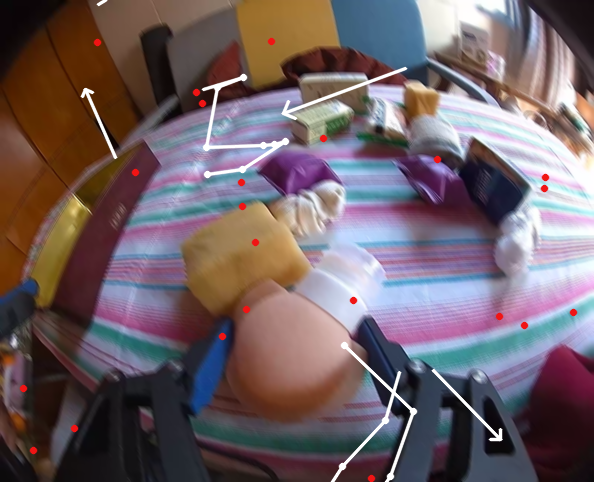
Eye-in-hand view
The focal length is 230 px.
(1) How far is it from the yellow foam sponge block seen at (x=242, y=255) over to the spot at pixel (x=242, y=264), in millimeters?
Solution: 5 mm
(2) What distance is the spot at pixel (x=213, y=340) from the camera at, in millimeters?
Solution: 93 mm
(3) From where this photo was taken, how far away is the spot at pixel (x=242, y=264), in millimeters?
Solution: 117 mm
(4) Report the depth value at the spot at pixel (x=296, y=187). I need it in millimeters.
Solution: 158 mm
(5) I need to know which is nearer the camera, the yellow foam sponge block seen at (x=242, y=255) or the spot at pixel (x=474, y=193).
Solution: the yellow foam sponge block seen at (x=242, y=255)
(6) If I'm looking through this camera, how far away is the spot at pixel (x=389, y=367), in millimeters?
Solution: 77 mm
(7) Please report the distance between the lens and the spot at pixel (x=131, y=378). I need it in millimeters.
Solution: 63 mm
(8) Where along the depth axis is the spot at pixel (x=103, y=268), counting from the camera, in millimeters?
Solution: 189 mm
